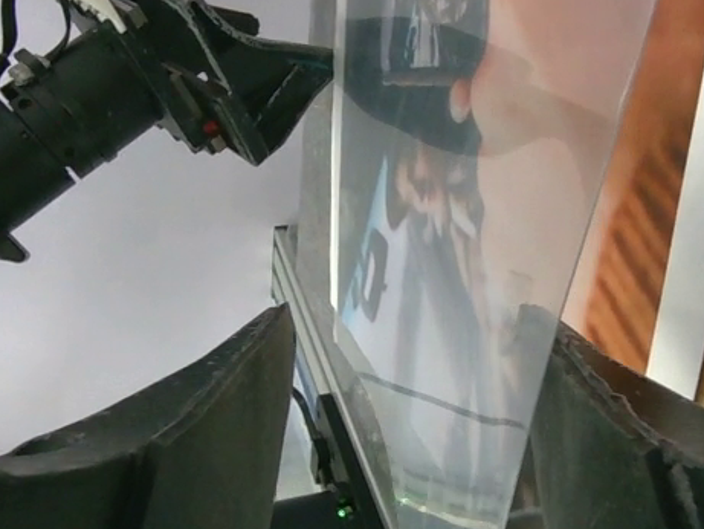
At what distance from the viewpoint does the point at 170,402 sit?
9.3 centimetres

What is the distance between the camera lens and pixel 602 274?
0.169 meters

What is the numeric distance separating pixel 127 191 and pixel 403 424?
371mm

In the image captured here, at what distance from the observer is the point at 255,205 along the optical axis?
63.9 centimetres

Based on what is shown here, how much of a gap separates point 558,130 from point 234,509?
0.136 meters

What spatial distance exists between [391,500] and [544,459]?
264 mm

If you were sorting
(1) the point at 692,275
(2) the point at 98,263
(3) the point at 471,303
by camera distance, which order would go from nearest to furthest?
(1) the point at 692,275 < (3) the point at 471,303 < (2) the point at 98,263

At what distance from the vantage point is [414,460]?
0.324 m

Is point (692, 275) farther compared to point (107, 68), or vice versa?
point (107, 68)

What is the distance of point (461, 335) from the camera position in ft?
0.851

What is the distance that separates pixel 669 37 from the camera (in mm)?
140

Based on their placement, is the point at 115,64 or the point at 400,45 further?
the point at 115,64

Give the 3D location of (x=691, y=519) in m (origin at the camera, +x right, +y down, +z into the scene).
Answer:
(0.030, 0.022, 0.056)

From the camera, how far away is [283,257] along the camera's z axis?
617 millimetres

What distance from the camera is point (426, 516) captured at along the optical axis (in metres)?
0.314

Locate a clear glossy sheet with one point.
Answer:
(486, 182)

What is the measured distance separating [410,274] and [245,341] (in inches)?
7.64

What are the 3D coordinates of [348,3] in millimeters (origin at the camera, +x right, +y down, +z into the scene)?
(-1, -146, 368)
